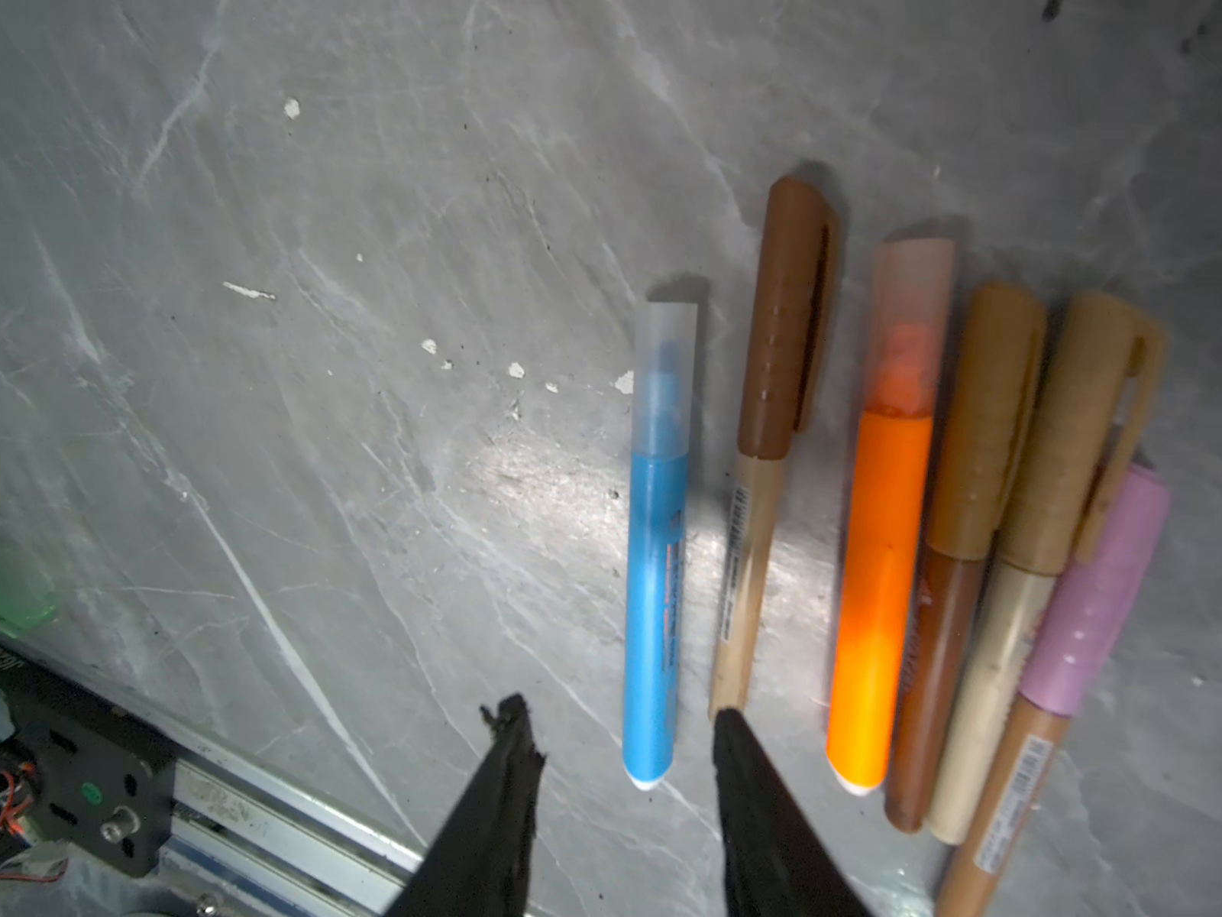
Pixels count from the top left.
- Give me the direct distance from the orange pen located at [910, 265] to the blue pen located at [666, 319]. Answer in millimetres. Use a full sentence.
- The distance from the orange pen located at [910, 265] to the blue pen located at [666, 319] is 55mm.
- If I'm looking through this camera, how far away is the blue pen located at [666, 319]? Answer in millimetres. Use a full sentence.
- The distance between the lens and the blue pen located at [666, 319] is 127mm.
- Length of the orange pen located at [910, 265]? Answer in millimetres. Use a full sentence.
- Measured end to end, the orange pen located at [910, 265] is approximately 134mm.
